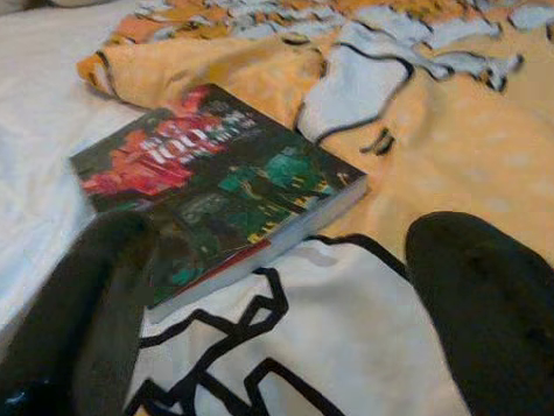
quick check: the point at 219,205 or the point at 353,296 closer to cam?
The point at 353,296
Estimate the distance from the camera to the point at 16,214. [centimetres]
31.8 centimeters
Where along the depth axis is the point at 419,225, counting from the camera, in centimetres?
10.4 centimeters
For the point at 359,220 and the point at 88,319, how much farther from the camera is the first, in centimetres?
18.3 centimeters
